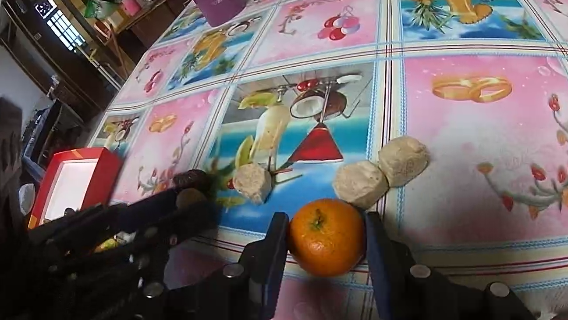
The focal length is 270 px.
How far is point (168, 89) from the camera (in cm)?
29.3
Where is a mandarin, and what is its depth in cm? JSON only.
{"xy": [327, 236], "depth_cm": 10.4}
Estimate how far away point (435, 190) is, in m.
0.124
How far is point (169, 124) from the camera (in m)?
0.245
